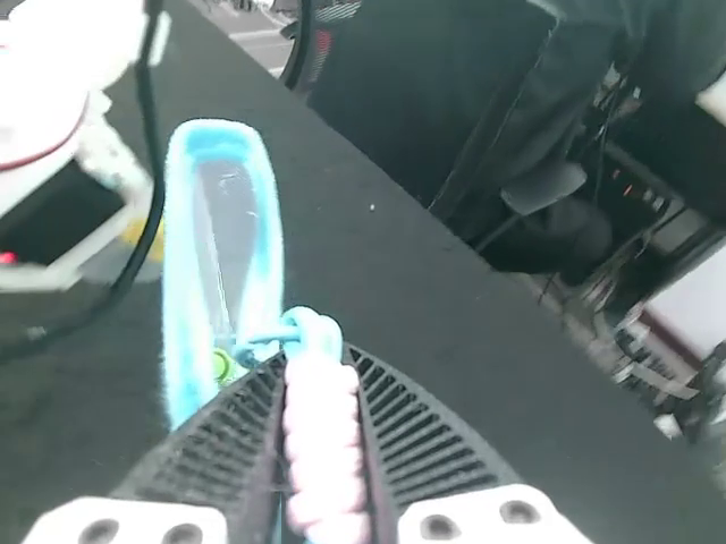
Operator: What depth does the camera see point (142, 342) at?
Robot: 338 mm
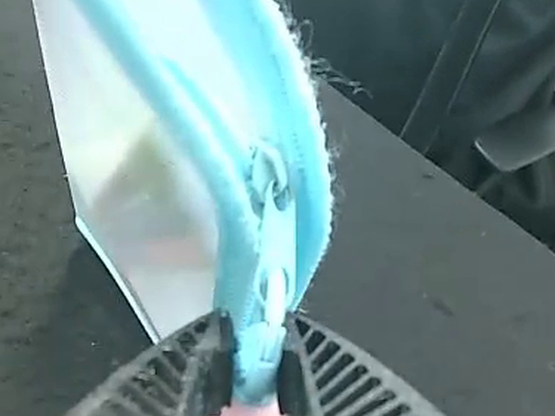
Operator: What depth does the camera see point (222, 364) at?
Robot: 123 mm
